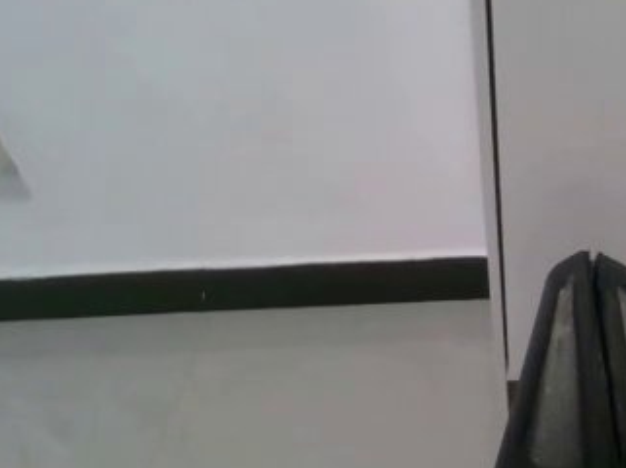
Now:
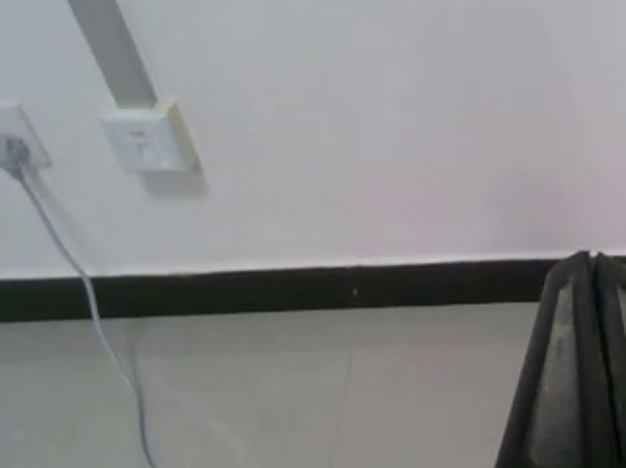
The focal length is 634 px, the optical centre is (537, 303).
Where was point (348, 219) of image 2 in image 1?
[176, 221]
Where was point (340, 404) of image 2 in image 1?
[167, 407]
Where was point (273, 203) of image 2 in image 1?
[98, 206]
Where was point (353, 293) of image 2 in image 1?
[196, 295]
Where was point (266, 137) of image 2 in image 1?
[75, 139]
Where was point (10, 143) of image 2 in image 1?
out of view
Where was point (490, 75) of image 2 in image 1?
[290, 72]
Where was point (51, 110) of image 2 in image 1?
out of view
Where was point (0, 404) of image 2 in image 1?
out of view
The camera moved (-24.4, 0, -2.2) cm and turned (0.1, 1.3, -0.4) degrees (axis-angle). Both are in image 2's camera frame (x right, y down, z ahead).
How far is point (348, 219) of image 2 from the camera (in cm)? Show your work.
Same point in image 1: (176, 221)
Lens distortion: small
Corrected for the turn = (176, 221) rotated by (-0.1, -1.3, 0.4) degrees = (157, 218)
Shift in x = 157 - 348 = -191 px
Pixels from centre = 157 - 537 = -380 px
Depth = (focal length * move right - pixels from centre * move ahead) / shift = (634 * (-24.4) - (-380) * (-2.2)) / (-191) = (-15469.6 - 836) / (-191) = -16305.6 / (-191) = 85.4 cm
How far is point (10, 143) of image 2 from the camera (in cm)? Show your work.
Same point in image 1: out of view, so can't triangulate
Depth: about 73.0 cm
